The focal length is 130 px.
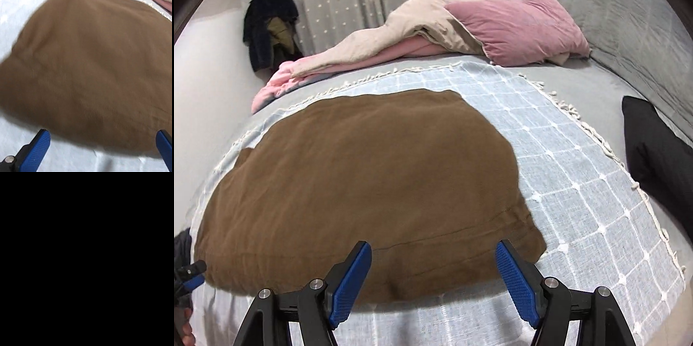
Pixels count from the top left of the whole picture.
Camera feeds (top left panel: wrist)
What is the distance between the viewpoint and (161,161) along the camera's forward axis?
14.6 cm

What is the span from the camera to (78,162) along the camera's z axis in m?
0.129

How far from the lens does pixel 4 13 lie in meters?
0.181

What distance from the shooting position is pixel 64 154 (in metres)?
0.129

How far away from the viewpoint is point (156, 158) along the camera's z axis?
149 mm

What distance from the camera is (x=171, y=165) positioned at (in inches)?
2.47

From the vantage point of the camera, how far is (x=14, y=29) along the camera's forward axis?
0.182m

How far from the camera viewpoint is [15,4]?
0.668 ft

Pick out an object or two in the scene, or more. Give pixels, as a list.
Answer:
- large brown garment (107, 75)
